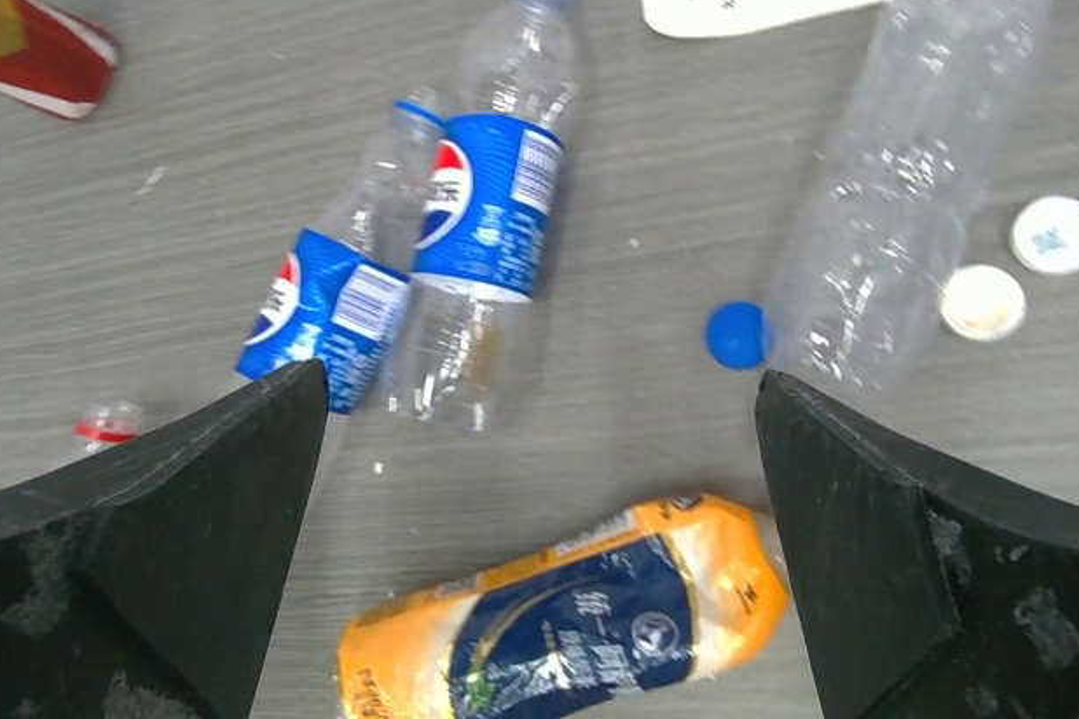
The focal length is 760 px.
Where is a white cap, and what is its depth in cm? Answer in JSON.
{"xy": [1057, 238], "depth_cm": 30.5}
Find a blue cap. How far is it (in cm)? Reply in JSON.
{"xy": [734, 327], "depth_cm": 33.3}
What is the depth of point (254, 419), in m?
0.12
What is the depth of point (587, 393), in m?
0.36
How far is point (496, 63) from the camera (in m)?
0.35
